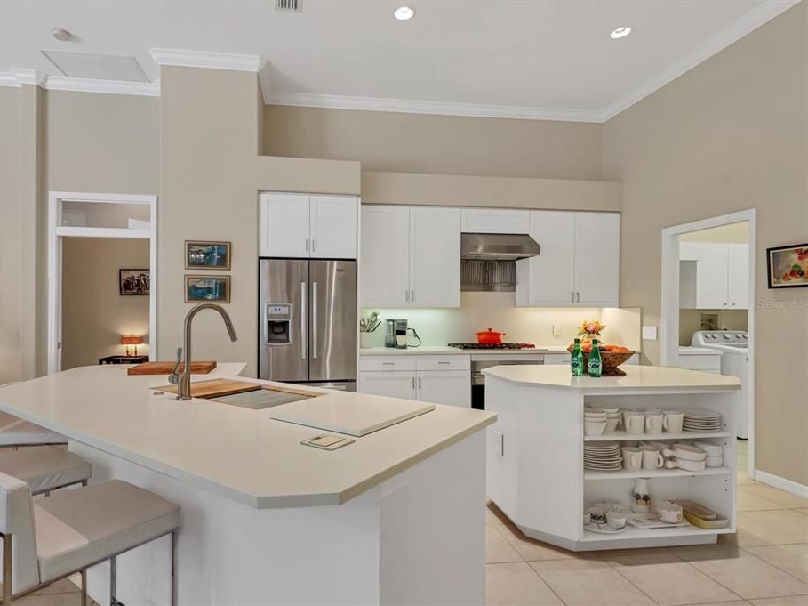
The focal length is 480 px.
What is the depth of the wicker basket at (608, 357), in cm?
274.8
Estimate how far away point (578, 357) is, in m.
2.732
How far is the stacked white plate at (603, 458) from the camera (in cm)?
248.4
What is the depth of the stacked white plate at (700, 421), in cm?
254.5
